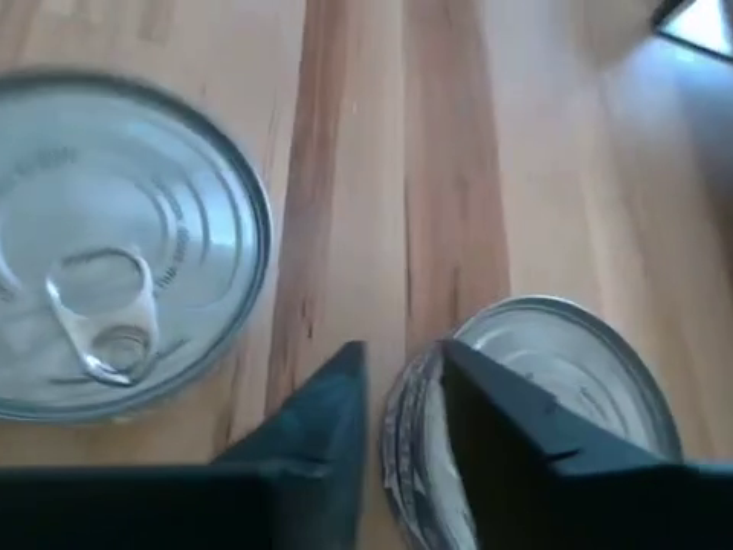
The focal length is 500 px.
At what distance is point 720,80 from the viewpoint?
291mm

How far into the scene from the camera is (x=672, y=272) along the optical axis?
21.9 centimetres

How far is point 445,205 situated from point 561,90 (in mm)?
101

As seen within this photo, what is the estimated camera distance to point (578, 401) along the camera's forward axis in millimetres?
172

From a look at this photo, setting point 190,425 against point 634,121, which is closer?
point 190,425

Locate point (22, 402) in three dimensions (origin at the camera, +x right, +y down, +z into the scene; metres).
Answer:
(-0.065, 0.024, 0.092)

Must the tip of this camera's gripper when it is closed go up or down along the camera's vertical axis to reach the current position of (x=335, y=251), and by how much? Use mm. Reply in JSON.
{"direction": "up", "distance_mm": 27}

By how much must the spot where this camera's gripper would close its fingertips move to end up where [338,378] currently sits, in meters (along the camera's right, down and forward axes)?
(-0.015, -0.001, -0.024)

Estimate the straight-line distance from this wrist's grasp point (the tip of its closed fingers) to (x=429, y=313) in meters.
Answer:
0.062

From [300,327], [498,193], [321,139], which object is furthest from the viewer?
[498,193]

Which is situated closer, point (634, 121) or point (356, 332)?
point (356, 332)

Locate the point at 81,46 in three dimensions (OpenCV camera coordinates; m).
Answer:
(-0.092, -0.074, 0.159)

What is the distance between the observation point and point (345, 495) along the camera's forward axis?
0.232 ft

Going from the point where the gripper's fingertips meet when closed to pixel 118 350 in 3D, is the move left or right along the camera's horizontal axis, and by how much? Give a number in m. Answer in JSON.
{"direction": "left", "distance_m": 0.062}

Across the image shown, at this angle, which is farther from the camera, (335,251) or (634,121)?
(634,121)

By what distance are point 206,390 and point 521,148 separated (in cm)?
16.0

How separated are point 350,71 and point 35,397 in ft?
0.511

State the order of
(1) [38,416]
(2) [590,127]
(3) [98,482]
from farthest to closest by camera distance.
(2) [590,127] → (1) [38,416] → (3) [98,482]

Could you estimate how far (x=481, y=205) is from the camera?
194mm

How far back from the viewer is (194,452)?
130 millimetres

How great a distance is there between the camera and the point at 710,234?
23.8 cm

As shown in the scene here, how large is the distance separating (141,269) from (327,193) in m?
0.076

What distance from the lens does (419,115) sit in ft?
0.654

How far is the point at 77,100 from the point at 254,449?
0.341 ft

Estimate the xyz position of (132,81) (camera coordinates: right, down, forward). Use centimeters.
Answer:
(-6.0, -4.9, 12.5)

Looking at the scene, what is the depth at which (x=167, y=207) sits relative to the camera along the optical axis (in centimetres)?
11.9
